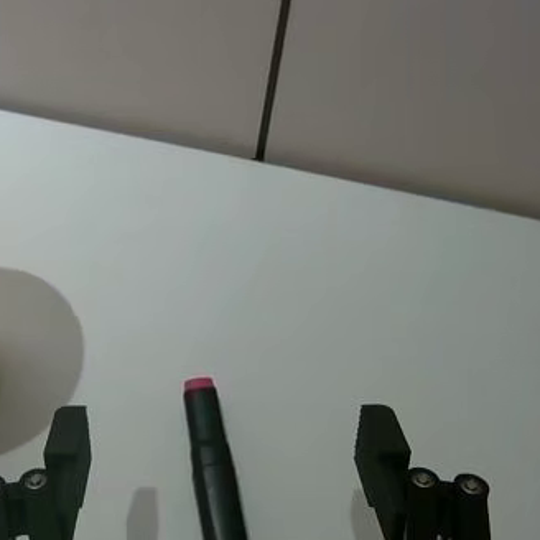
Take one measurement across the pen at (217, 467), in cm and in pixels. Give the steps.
Physical size: about 1.5 cm
Edges: (193, 472), (234, 465)
Size in the image = sqrt((234 - 193)^2 + (472 - 465)^2) = 42 px
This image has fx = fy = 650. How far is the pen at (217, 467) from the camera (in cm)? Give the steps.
Depth = focal length * physical size / size in the image = 650 * 1.5 / 42 = 23.2 cm
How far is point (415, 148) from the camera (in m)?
0.324
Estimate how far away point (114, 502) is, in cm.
24.3
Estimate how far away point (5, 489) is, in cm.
14.9
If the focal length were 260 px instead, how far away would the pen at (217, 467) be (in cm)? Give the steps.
Depth = focal length * physical size / size in the image = 260 * 1.5 / 42 = 9.3 cm
